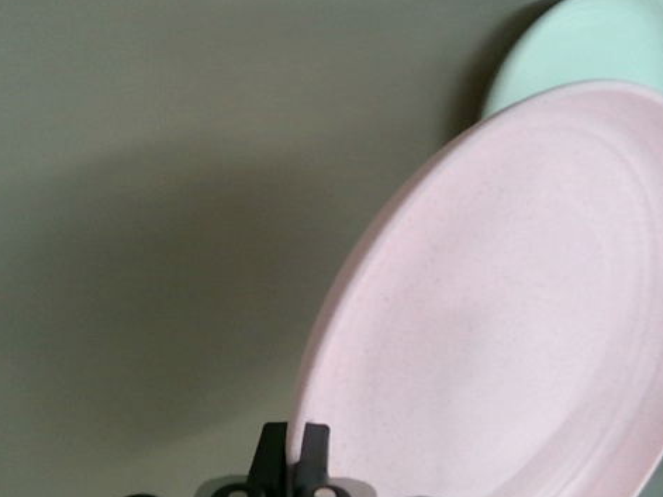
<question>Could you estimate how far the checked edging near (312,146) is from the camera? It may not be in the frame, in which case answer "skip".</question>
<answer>skip</answer>
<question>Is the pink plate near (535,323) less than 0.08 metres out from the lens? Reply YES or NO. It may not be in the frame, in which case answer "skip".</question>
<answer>NO</answer>
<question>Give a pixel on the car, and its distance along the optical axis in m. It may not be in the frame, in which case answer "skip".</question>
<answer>skip</answer>
